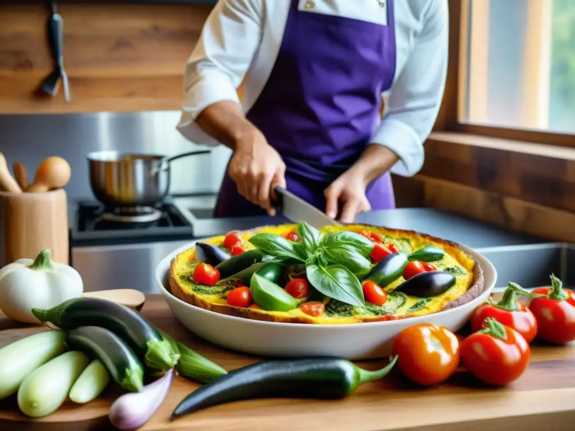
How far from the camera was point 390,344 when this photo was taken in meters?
0.74

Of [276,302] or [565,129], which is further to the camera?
[565,129]

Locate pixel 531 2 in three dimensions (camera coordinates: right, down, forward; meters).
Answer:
(0.77, -0.68, 2.05)

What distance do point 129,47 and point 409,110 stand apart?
111 centimetres

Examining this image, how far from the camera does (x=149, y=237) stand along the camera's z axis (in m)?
1.63

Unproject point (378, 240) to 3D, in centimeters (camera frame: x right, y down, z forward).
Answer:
(14, 4, 103)

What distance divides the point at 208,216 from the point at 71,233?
763mm

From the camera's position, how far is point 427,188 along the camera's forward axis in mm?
2369

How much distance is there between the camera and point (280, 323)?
70cm

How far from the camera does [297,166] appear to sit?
163cm

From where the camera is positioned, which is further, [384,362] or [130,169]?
[130,169]

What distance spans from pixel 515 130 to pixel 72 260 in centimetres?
139

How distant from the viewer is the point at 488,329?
27.8 inches

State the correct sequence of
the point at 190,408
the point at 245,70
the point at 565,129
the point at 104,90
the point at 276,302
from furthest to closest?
1. the point at 104,90
2. the point at 565,129
3. the point at 245,70
4. the point at 276,302
5. the point at 190,408

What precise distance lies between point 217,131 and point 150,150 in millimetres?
992

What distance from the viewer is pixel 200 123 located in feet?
5.13

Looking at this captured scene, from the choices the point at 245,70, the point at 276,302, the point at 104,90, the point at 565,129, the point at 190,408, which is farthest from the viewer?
the point at 104,90

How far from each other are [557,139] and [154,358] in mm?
1541

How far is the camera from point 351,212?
4.53 feet

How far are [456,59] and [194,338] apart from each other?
1.92m

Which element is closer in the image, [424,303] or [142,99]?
[424,303]

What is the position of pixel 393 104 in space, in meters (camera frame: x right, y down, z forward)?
(0.29, -0.31, 1.79)

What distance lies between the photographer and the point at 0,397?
2.05 ft
